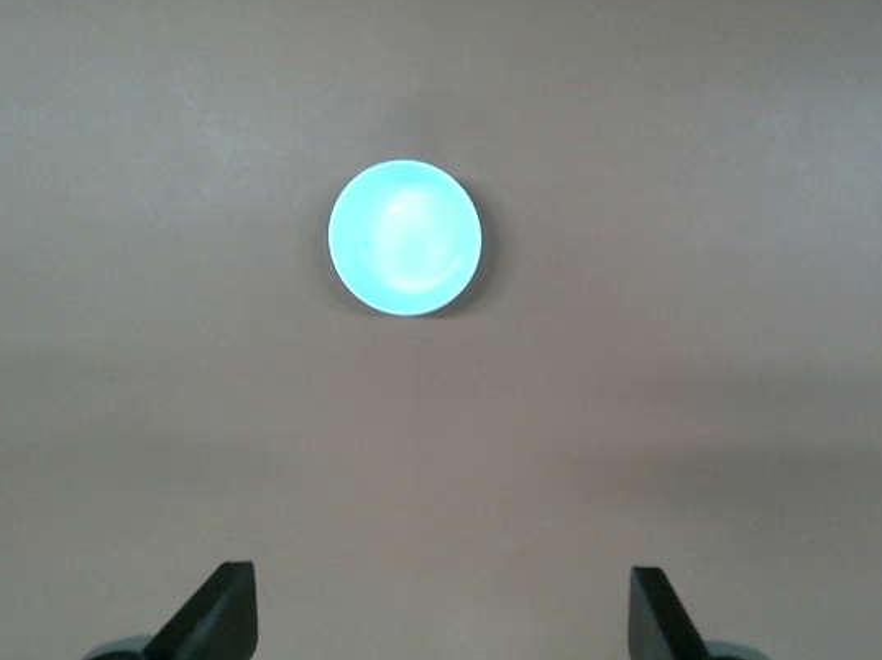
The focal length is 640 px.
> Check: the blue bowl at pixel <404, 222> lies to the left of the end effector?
Yep.
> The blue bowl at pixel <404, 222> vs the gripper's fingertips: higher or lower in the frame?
Higher.
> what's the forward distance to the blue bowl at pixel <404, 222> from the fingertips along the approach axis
15.1 inches.
